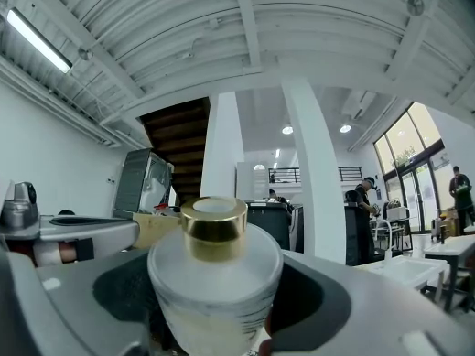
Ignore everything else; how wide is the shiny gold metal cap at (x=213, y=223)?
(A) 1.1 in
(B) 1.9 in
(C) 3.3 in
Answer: A
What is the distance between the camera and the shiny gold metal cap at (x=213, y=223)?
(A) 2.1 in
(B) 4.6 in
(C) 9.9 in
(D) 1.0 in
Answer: A
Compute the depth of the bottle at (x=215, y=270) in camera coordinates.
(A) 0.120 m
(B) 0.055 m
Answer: B
